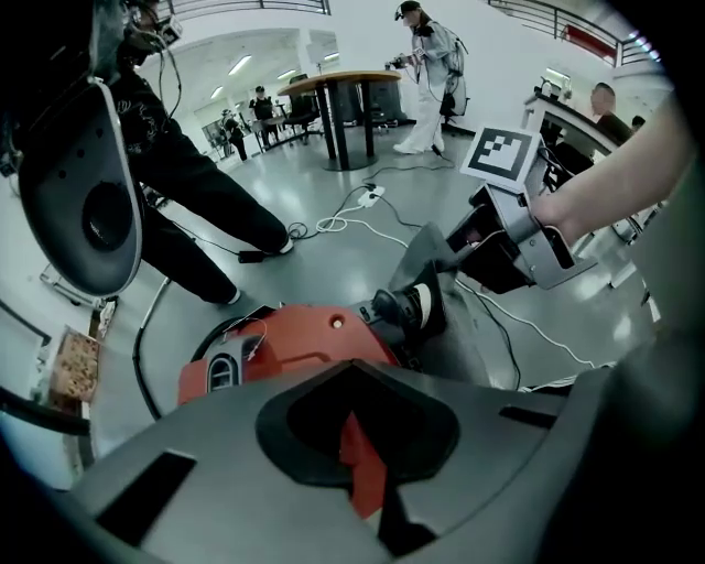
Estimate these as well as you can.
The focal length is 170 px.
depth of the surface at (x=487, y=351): 46.2 cm.
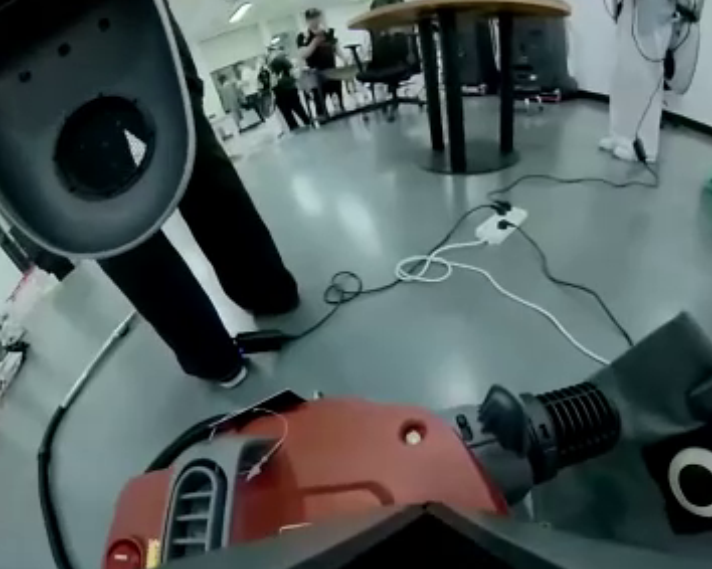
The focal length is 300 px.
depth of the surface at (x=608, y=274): 71.3 cm.
